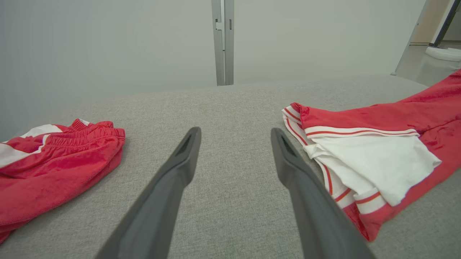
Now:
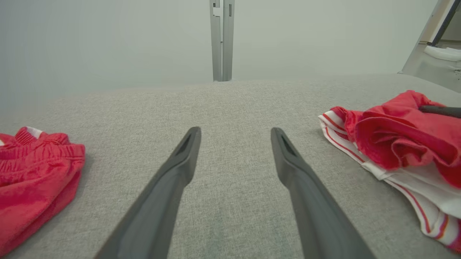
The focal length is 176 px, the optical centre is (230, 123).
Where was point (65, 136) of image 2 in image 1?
[111, 123]
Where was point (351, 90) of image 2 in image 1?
[331, 89]
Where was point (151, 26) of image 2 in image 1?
[163, 40]
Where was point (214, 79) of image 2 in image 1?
[218, 83]
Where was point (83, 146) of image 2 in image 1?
[123, 129]
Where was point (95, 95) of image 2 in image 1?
[122, 98]
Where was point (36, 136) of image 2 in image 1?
[87, 125]
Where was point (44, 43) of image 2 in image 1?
[72, 56]
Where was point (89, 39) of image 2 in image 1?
[110, 53]
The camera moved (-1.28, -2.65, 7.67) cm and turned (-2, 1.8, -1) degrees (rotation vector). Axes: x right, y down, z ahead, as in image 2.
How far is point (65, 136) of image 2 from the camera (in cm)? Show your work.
Match in image 1: (111, 123)
Lens distortion: too large to triangulate
Depth by eye ≈ 17.8 cm
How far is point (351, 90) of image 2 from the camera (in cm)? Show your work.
Match in image 1: (331, 89)
Lens distortion: small
Corrected for the turn = (331, 89) rotated by (2, -1.8, 1) degrees = (325, 85)
Shift in x = 325 - 351 = -26 px
Pixels from centre = 325 - 230 = 95 px
Depth = (focal length × move right - pixels from centre × move ahead) / shift = (176 × (-1.28) - 95 × 7.67) / (-26) = (-225.28 - 728.65) / (-26) = -953.93 / (-26) = 36.7 cm
